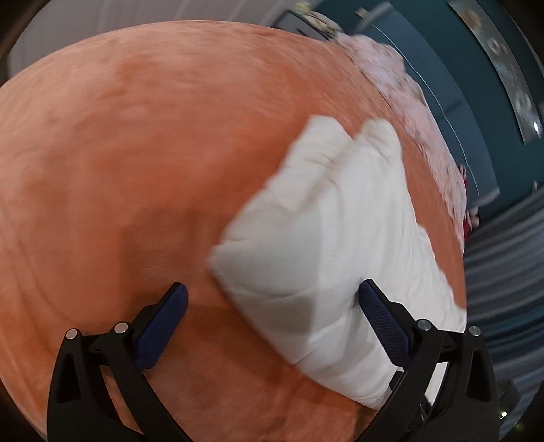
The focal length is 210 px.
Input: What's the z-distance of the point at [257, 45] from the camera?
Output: 25.7 centimetres
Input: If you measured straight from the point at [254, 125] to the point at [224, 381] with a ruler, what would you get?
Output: 20.7 centimetres
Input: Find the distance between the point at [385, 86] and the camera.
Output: 87.9 centimetres
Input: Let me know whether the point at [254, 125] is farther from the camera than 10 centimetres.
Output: yes
